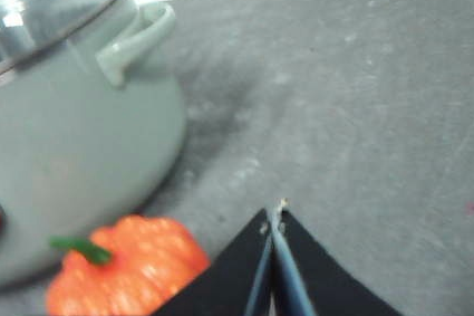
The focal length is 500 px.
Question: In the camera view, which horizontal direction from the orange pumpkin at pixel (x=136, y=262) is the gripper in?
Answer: right

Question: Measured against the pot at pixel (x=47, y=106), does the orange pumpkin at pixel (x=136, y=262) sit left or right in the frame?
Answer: right

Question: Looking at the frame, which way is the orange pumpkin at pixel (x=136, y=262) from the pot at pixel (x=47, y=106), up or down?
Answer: down

